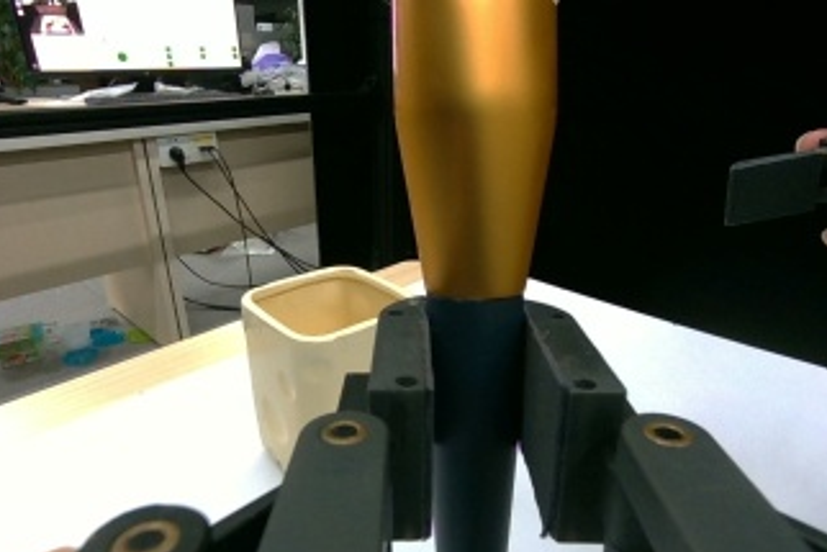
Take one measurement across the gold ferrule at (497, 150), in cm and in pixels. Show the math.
Actual size ≈ 2.2 cm
Opposite edges: (401, 150), (550, 150)
Apparent size = 550 - 401 = 149 px
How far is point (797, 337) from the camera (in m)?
0.95
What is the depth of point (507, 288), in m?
0.09
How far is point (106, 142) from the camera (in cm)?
137.8
